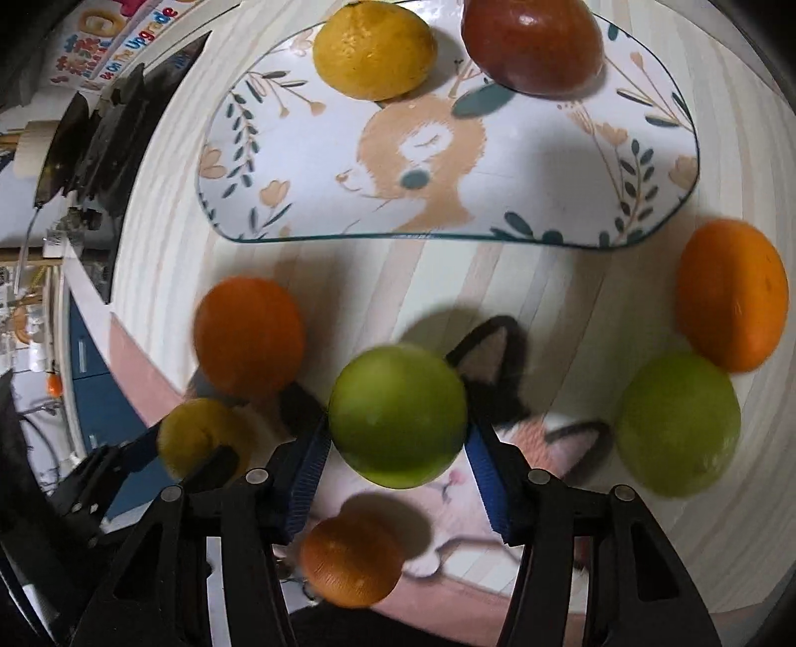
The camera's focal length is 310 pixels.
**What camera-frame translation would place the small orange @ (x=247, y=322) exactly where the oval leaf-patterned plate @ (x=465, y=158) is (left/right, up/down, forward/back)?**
0.095 metres right; 0.073 metres up; 0.003 metres back

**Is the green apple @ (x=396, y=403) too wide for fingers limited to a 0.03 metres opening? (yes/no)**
Yes

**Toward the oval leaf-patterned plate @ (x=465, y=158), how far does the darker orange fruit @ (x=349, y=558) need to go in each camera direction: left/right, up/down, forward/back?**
0.053 metres right; 0.185 metres up; 0.001 metres back

